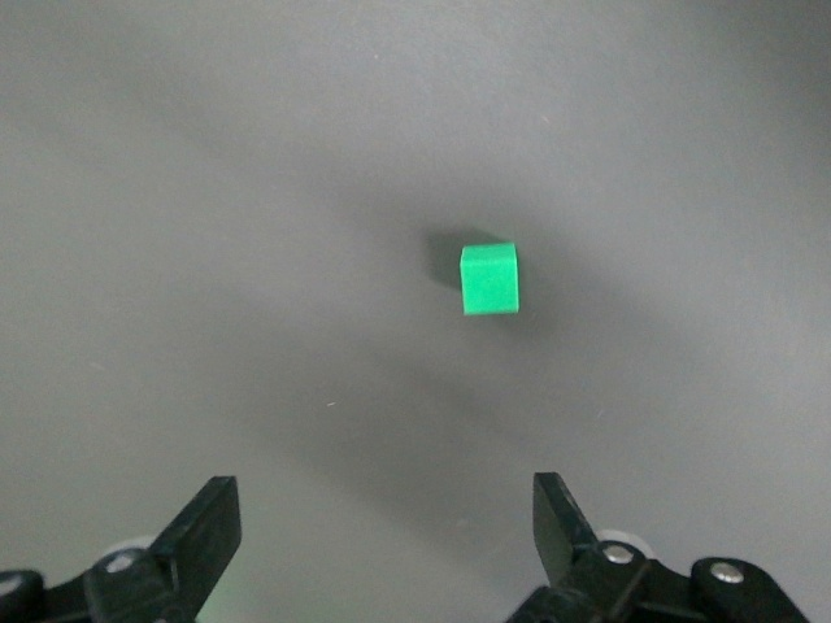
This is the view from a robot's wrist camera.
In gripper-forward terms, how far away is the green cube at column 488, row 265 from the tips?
16 cm.
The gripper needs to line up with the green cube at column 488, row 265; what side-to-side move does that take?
I'd say 5 cm to the right.
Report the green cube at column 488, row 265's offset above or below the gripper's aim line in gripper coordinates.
Go 8 cm up.
